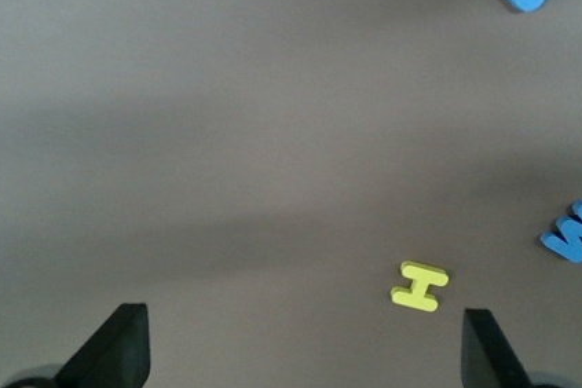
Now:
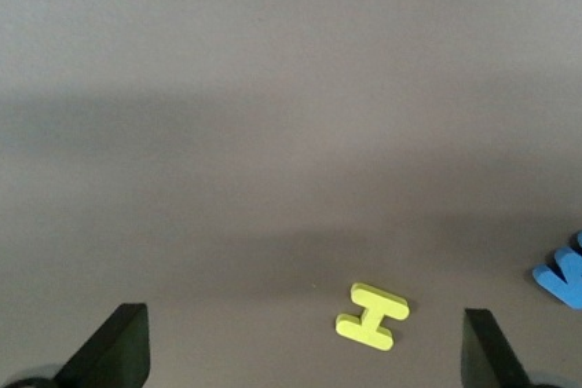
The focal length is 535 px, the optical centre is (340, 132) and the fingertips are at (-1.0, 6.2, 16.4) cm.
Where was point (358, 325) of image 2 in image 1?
[409, 294]
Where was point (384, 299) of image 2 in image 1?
[428, 271]
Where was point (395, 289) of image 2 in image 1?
[436, 262]
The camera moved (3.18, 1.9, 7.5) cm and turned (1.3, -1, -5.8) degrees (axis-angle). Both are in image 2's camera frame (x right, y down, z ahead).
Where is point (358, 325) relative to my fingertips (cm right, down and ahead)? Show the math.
Match in image 1: (409, 294)
Lens distortion: small
With the camera's turn undone = (409, 294) rotated by (-1.3, 1, 5.8) degrees = (402, 314)
Parallax in x = 402 - 358 = 44 px
Pixels from centre = 402 - 340 = 62 px
Depth = (focal length · move right - pixels from centre · move ahead) / parallax = (535 · 3.18 - 62 · 7.5) / 44 = (1701.3 - 465) / 44 = 1236.3 / 44 = 28.1 cm
Right of the camera = (x - centre x) · depth / focal length = (358 - 340) · 28.1 / 535 = 0.9 cm
Down from the camera = (y - centre y) · depth / focal length = (325 - 132) · 28.1 / 535 = 10.1 cm
Offset = (right, down, depth) - fingertips = (0.9, 10.1, 28.1) - (-1.0, 6.2, 16.4) = (1.9, 3.9, 11.7) cm
Between the fingers? no
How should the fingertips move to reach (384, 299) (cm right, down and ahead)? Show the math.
Match in image 1: (428, 271)
Lens distortion: small
With the camera's turn undone = (428, 271) rotated by (-1.3, 1, 5.8) degrees = (423, 293)
Parallax in x = 423 - 384 = 39 px
Pixels from centre = 423 - 340 = 83 px
Depth = (focal length · move right - pixels from centre · move ahead) / parallax = (535 · 3.18 - 83 · 7.5) / 39 = (1701.3 - 622.5) / 39 = 1078.8 / 39 = 27.7 cm
Right of the camera = (x - centre x) · depth / focal length = (384 - 340) · 27.7 / 535 = 2.3 cm
Down from the camera = (y - centre y) · depth / focal length = (299 - 132) · 27.7 / 535 = 8.6 cm
Offset = (right, down, depth) - fingertips = (2.3, 8.6, 27.7) - (-1.0, 6.2, 16.4) = (3.3, 2.4, 11.3) cm
Between the fingers? no
